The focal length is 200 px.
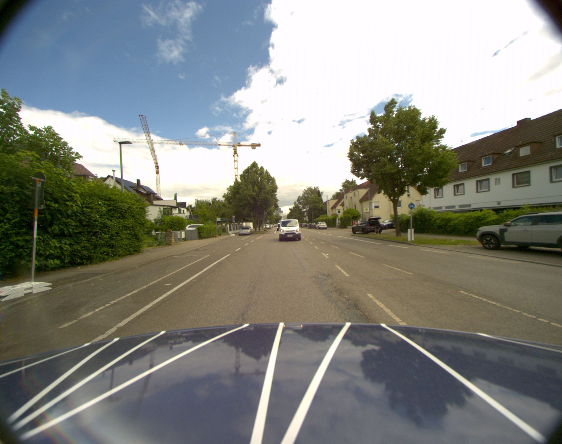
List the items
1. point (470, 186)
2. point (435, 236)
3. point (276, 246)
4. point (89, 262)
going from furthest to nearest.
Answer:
1. point (470, 186)
2. point (435, 236)
3. point (276, 246)
4. point (89, 262)

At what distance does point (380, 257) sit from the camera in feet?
30.4

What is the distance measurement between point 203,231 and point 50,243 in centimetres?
1475

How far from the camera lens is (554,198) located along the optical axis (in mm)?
17177

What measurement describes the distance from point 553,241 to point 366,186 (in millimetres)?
43168

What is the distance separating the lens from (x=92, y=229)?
791 centimetres

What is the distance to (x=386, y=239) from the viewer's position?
52.9ft

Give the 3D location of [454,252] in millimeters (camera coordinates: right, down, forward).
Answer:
(8607, 1383, 9861)

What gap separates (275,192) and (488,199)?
91.4ft

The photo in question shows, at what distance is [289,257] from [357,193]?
125 ft

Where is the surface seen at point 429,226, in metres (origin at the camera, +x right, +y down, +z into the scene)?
(13.95, 0.22, 18.71)

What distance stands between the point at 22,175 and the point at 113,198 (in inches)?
169

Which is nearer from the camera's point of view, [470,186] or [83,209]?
[83,209]

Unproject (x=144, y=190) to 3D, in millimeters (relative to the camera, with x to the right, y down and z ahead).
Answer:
(-28578, -6919, 40948)

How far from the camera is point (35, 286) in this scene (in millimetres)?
5776

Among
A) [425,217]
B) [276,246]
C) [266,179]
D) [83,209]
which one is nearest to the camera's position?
[83,209]

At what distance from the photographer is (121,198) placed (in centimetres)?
971

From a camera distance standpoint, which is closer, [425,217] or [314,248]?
[314,248]

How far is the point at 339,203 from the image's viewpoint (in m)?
60.7

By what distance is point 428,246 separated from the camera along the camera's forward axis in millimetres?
11921

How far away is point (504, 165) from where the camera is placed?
20622mm

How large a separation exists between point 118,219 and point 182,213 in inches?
1333

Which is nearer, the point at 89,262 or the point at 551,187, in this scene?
the point at 89,262
